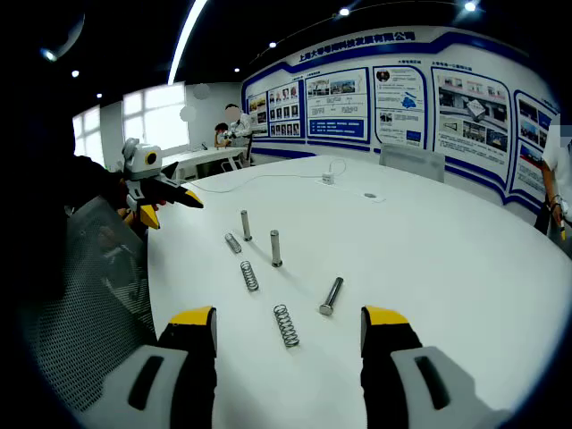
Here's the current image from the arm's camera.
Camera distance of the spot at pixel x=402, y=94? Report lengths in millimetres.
approximately 1487 mm
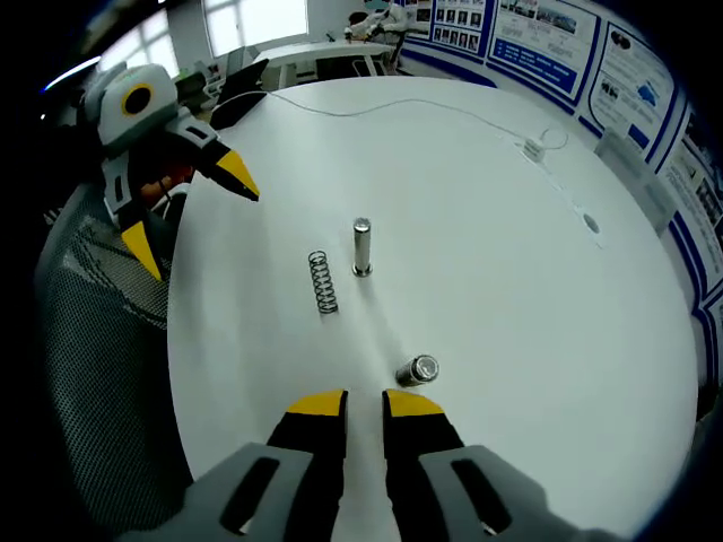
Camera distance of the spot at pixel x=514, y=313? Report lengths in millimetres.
approximately 186 mm
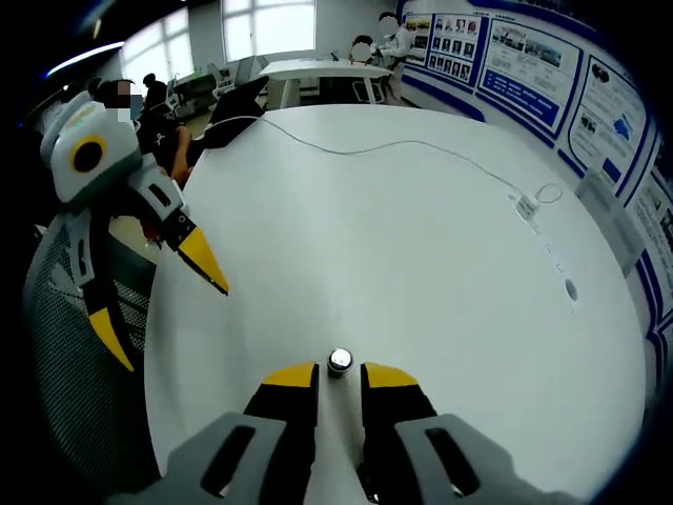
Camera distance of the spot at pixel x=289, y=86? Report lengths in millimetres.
approximately 1401 mm
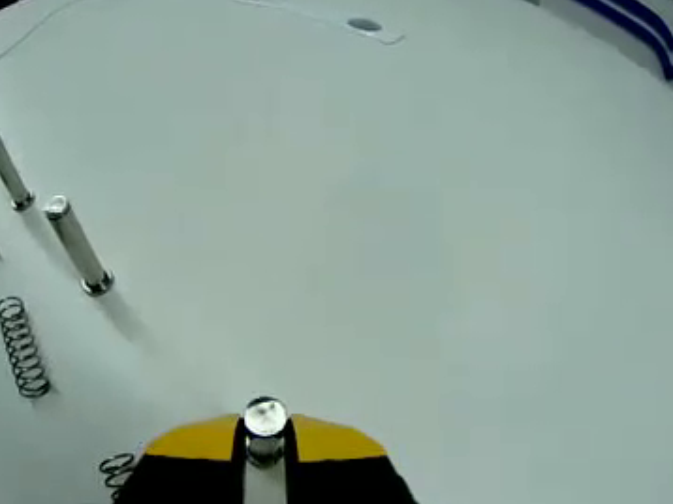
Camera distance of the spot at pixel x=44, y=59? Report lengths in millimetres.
approximately 314 mm
